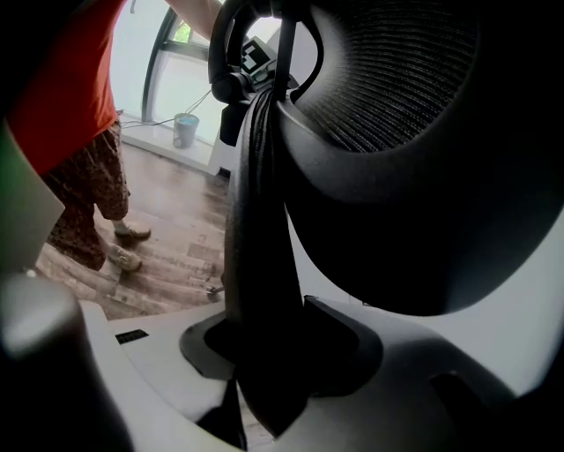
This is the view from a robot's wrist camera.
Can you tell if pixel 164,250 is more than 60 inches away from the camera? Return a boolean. False
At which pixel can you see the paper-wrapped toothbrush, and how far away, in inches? I don't see any paper-wrapped toothbrush in this image.
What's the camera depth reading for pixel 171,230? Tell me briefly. The distance from the camera to pixel 171,230 is 30.1 inches.
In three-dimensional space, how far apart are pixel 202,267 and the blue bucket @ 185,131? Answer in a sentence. Between pixel 202,267 and the blue bucket @ 185,131, the distance is 45.1 inches.
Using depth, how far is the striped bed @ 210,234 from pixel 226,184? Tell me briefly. No striped bed in view, so I can't say.
